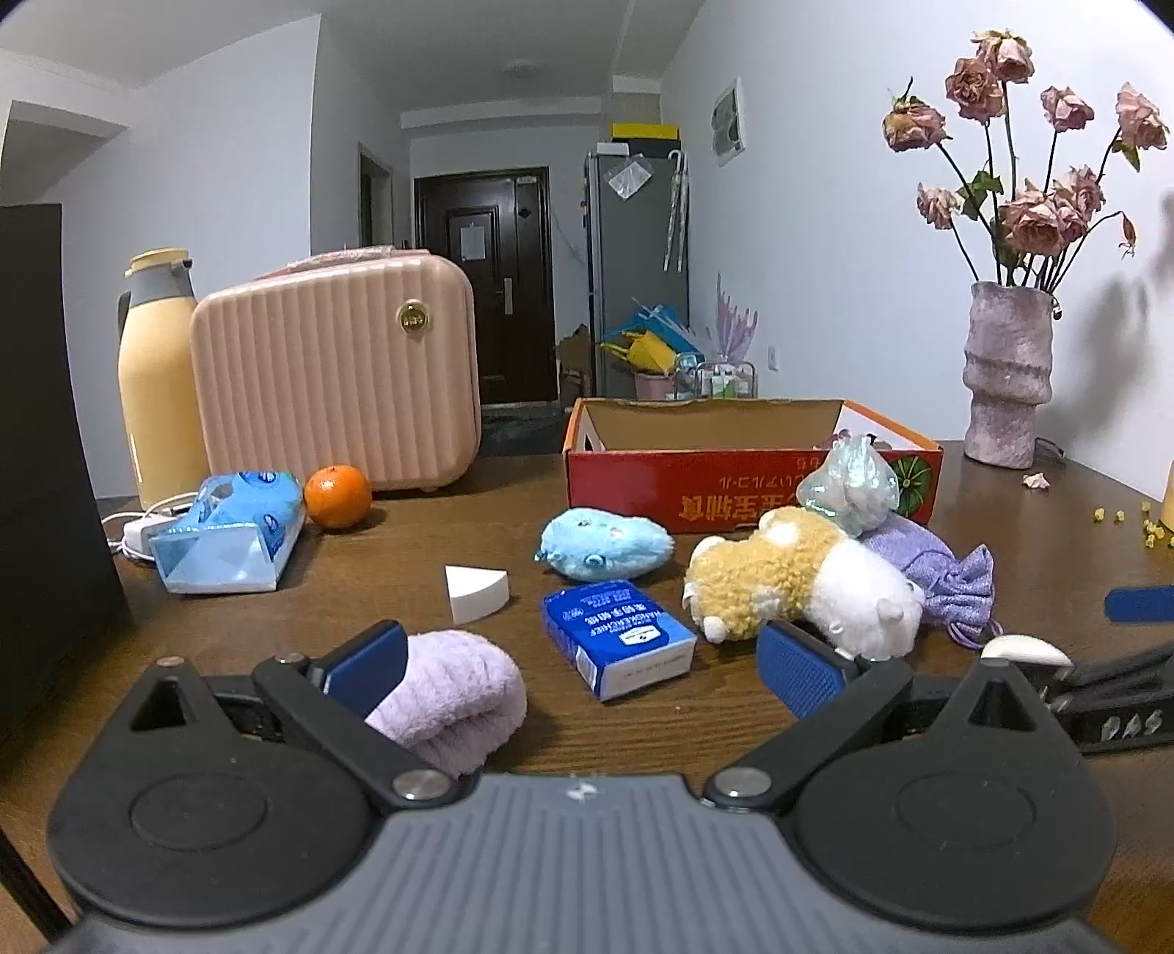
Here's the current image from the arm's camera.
(1) Which way should the pink case at pixel x=340, y=356 be pushed to move it toward the nearest side edge of the photo, left or right?
Solution: Left
(2) Which vertical line of a 3x3 composition grid lies closer to the pink case at pixel x=340, y=356: left or right?
Solution: Left
